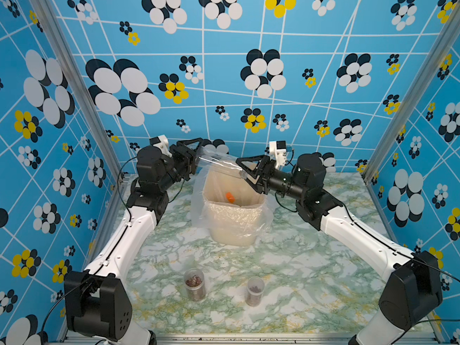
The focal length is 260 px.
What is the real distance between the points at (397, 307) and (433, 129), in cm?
70.6
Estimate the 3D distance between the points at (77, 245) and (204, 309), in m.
0.516
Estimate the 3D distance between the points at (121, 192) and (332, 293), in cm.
96.7
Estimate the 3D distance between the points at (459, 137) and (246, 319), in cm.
85.8
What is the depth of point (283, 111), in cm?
101.4
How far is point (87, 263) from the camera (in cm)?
100.4
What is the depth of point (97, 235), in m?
1.086
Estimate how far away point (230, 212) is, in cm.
77.6
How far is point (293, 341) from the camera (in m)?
0.805
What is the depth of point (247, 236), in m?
0.795
